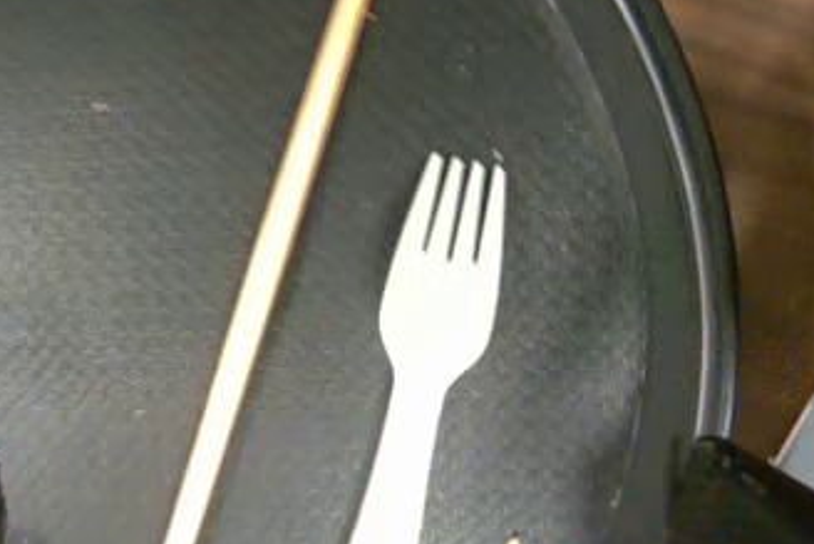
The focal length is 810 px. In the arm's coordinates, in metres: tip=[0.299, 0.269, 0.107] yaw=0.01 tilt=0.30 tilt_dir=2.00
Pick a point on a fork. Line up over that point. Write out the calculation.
Fork: at (440, 291)
Where the gripper would land: (395, 252)
Gap right in the picture ≈ 0.011 m
Gap up in the picture ≈ -0.009 m
Picture right, in the arm's axes = (cos(yaw), sin(yaw)) = (cos(0.01), sin(0.01)) = (1.000, 0.010)
Picture up, in the arm's axes = (-sin(yaw), cos(yaw)) = (-0.010, 1.000)
Move = gap right · picture right + gap up · picture up = 0.011 · (1.000, 0.010) + (-0.009) · (-0.010, 1.000) = (0.011, -0.009) m
New position = tip + move = (0.299, 0.269) + (0.011, -0.009) = (0.310, 0.260) m
Length of the move = √(0.011² + (-0.009)²) = 0.014 m
Already lined up (within 0.02 m)? 0.014 < 0.02, so yes
